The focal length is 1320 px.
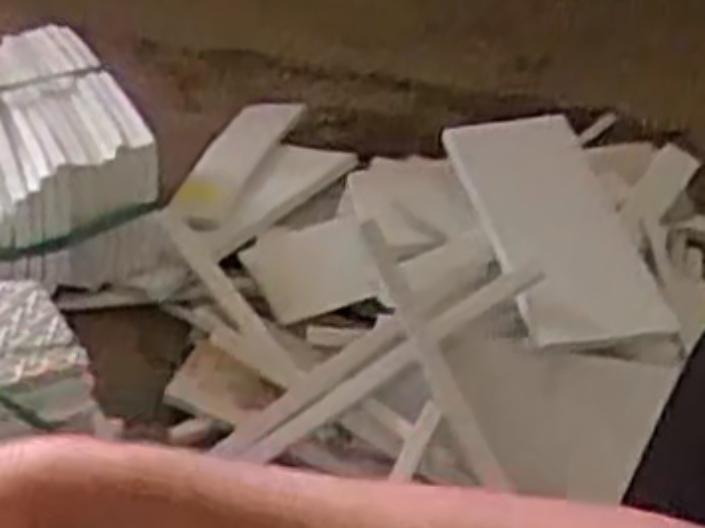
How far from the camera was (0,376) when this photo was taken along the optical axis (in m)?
0.86

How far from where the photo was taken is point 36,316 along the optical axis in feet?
3.04

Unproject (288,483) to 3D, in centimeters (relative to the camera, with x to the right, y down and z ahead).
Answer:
(-2.2, 7.6, 45.4)

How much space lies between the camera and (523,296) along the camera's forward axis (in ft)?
3.39

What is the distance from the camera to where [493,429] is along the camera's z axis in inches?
38.49

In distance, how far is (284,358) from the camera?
1022 millimetres

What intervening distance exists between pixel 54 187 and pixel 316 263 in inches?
8.81

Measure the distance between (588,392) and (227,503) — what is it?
1.935 ft

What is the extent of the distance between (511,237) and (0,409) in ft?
1.48

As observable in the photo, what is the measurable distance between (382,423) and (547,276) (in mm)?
193

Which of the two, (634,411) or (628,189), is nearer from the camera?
(634,411)

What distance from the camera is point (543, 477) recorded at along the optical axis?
997 millimetres

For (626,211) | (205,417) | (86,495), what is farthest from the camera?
(626,211)

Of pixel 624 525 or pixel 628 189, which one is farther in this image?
pixel 628 189

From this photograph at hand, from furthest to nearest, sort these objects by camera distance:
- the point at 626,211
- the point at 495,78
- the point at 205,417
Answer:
the point at 495,78
the point at 626,211
the point at 205,417

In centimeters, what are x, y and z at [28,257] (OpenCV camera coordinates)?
(-26.1, -0.6, 105.2)

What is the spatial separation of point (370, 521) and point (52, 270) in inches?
26.82

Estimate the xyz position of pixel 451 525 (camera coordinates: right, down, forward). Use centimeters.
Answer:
(3.3, 8.8, 44.7)

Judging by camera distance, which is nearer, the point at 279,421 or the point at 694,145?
the point at 279,421

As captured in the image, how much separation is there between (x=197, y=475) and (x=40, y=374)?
0.45m

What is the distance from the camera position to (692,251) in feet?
3.80

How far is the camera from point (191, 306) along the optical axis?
111.8cm

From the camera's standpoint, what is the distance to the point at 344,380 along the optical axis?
3.278 feet
